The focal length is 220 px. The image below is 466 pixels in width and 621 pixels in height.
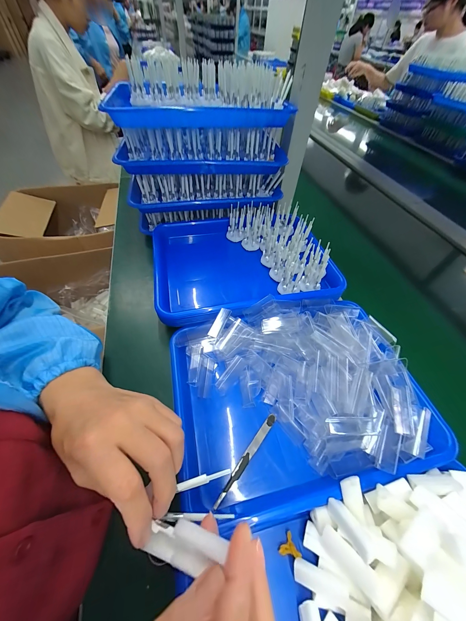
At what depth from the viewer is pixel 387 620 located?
17.7 cm

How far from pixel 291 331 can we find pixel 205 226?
1.030 feet

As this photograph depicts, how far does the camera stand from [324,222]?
1.143m

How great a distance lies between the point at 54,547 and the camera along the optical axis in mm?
172

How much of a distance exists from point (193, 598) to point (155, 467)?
7.1 centimetres

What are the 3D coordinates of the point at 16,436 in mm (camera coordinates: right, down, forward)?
(-166, 96, 171)

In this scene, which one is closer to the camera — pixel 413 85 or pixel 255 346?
pixel 255 346

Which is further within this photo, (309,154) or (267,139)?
(309,154)

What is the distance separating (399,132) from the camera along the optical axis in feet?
3.603

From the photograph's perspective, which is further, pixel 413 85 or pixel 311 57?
pixel 413 85

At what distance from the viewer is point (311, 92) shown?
398 millimetres

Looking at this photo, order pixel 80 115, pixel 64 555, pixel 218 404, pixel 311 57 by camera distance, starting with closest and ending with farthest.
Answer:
1. pixel 64 555
2. pixel 218 404
3. pixel 311 57
4. pixel 80 115

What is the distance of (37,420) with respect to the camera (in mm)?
200

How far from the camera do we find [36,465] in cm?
17.5

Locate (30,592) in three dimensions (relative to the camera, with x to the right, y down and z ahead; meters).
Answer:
(-0.139, 0.193, 0.153)

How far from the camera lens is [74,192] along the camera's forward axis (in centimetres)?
104.4

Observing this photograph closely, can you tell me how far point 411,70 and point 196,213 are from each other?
1310 millimetres

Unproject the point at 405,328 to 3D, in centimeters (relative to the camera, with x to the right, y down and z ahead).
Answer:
(89.7, 9.2, 115.9)

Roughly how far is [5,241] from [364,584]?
1.207 metres

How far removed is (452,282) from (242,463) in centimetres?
126.7

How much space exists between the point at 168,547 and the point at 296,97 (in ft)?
2.006

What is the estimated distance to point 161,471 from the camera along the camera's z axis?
0.167m

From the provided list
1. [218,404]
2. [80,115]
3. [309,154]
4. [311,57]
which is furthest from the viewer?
[309,154]
